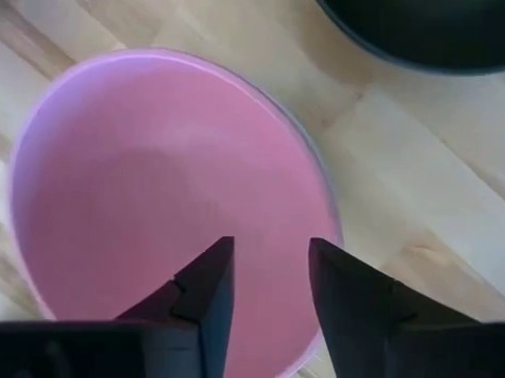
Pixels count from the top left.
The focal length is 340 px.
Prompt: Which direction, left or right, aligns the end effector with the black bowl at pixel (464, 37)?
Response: That's right.

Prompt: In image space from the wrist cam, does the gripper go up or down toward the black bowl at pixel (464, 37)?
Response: Up, in its own frame.

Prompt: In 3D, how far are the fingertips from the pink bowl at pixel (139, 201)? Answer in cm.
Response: About 11.4 cm.

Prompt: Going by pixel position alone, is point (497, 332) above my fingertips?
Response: No.

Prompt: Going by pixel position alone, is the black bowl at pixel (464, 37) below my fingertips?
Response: No.

